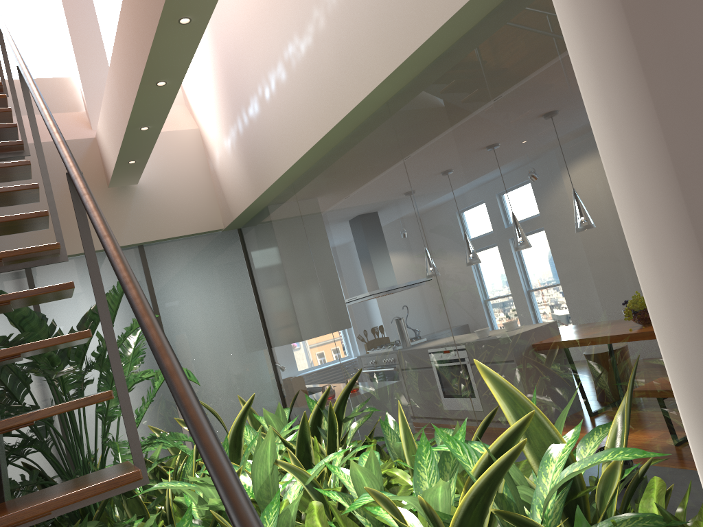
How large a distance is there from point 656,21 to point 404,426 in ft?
6.51

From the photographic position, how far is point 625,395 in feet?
5.85

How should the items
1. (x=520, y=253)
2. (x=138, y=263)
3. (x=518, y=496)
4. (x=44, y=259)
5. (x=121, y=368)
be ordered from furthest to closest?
1. (x=138, y=263)
2. (x=520, y=253)
3. (x=44, y=259)
4. (x=518, y=496)
5. (x=121, y=368)

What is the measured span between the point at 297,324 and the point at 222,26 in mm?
2026

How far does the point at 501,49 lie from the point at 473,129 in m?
0.31

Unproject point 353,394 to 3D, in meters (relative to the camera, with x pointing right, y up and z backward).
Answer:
(0.01, -0.78, -3.64)

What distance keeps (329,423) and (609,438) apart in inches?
54.9

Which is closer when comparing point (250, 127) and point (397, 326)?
point (397, 326)

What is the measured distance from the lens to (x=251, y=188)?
4.04 meters

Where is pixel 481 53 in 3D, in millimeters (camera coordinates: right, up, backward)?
(470, 760, -2198)

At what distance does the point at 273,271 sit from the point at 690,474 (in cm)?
308

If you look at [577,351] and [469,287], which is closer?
[577,351]

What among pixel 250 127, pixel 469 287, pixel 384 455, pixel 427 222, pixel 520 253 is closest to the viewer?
pixel 520 253

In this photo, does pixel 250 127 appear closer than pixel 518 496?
No

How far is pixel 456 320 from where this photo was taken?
2630mm

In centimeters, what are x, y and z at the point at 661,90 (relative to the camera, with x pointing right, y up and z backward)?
(33, 18, -65)

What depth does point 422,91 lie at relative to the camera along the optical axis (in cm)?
253

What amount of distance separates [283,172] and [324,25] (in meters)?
0.96

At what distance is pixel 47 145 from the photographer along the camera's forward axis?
425 centimetres

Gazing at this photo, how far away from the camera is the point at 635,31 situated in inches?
25.8

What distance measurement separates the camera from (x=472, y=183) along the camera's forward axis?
2.37m

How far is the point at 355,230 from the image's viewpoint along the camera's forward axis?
10.6 ft

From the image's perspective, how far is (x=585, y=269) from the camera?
1.98 m
